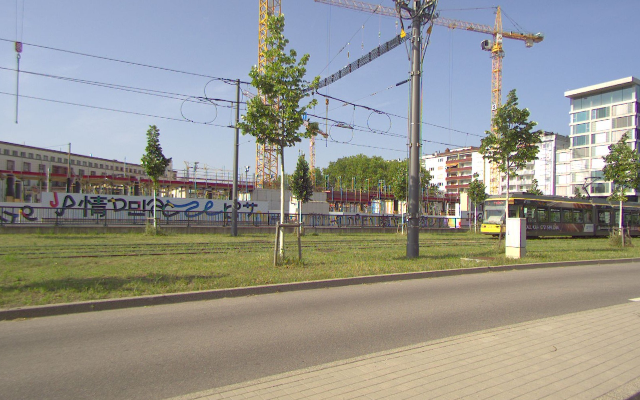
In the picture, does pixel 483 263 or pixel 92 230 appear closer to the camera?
pixel 483 263

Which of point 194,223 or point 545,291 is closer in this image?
point 545,291

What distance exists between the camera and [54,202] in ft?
100

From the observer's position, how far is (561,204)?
3403 centimetres

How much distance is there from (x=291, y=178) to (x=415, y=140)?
15879 millimetres

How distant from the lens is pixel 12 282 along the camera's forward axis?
259 inches

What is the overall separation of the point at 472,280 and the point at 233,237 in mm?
14920

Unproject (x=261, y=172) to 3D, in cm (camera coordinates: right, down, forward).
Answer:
(-764, -343, 5076)

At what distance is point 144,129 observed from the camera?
22364 millimetres

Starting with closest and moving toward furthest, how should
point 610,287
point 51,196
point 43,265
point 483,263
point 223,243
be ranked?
point 610,287
point 43,265
point 483,263
point 223,243
point 51,196

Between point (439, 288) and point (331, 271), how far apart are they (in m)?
2.18

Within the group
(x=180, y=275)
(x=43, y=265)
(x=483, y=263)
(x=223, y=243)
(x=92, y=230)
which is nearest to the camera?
(x=180, y=275)

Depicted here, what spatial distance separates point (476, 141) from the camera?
15.4 m

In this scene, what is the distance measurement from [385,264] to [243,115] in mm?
5131

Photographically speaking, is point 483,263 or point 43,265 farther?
point 483,263

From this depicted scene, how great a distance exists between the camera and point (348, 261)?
10732 mm

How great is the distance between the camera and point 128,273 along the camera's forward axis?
7964 mm

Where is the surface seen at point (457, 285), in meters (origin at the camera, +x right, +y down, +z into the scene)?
(2.77, 1.66, 8.17)

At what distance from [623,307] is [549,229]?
98.6 ft

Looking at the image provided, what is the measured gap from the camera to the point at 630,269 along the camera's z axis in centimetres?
1184

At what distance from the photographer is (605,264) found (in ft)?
42.1

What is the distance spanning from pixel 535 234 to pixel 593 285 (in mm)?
25943

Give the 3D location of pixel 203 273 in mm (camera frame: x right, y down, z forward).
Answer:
(-2447, 1482, 8124)
